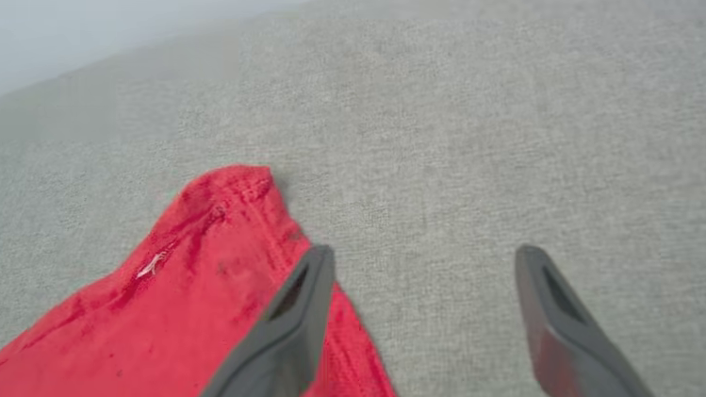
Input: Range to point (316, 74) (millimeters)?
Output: Approximately 319 millimeters.
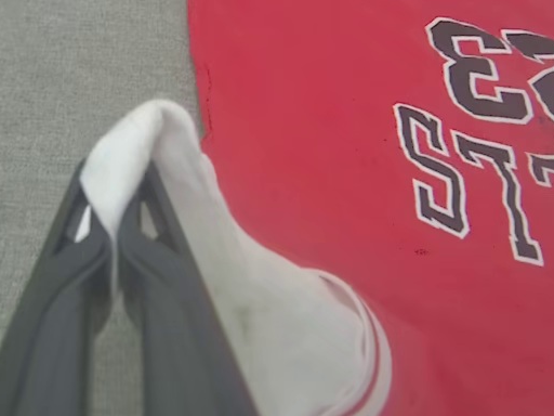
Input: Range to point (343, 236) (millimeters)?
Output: Approximately 241 millimeters.
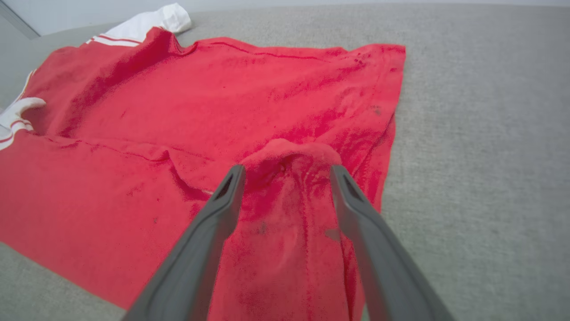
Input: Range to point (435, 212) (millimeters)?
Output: Approximately 116 millimeters.
